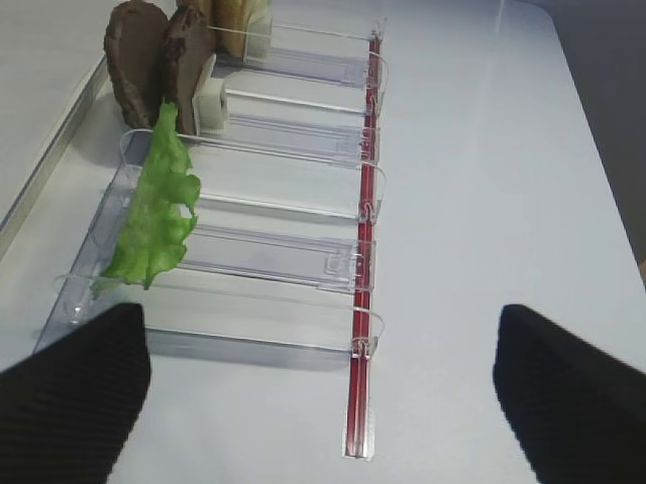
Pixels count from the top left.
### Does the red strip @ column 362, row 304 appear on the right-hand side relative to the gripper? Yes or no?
Yes.

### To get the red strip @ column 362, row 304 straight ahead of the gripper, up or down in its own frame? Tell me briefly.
It's down in the gripper's frame.

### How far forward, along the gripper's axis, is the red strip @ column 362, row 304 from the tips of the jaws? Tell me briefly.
Roughly 7.1 in ahead of the tips.

